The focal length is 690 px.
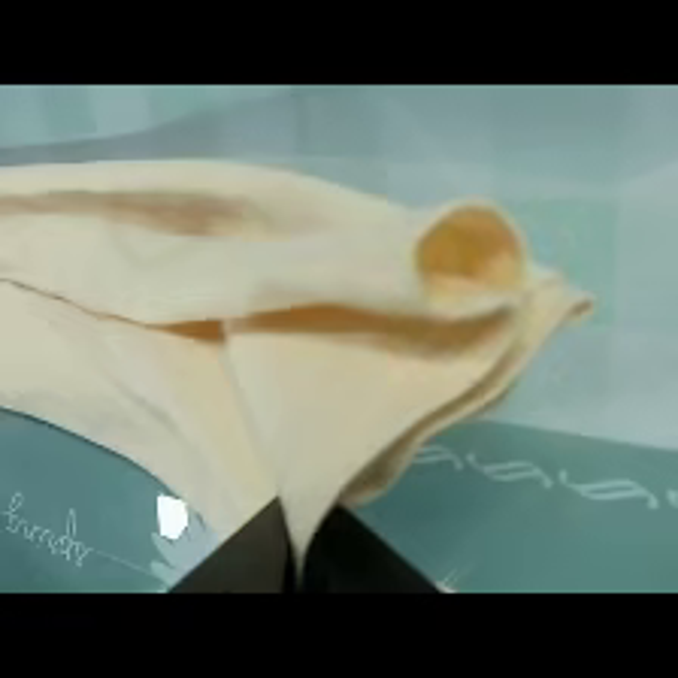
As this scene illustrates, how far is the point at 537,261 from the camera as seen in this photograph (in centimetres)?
22.9

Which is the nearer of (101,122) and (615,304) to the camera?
(615,304)

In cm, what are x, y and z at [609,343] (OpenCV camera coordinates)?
(10.1, -1.1, 22.3)

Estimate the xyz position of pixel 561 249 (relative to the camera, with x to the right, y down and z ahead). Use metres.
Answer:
(0.086, -0.041, 0.223)

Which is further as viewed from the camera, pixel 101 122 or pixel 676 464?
pixel 101 122

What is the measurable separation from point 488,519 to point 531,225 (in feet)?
0.371

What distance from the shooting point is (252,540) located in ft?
0.509

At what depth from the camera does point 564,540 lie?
253 mm

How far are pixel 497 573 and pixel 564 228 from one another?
5.37 inches

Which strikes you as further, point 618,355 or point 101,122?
point 101,122

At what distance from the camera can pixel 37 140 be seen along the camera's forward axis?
1.167 feet

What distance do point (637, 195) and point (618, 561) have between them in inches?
4.93

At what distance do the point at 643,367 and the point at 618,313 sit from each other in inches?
0.77

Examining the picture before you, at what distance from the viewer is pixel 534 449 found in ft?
0.820

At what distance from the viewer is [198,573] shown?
137 mm

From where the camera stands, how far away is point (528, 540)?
0.262m

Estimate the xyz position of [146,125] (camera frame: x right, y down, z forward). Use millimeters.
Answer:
(-66, -112, 309)

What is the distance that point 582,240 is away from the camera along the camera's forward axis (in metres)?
0.214

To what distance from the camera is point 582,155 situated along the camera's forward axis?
0.212m

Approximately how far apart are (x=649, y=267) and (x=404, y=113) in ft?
0.311

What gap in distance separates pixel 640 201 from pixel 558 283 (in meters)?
0.034
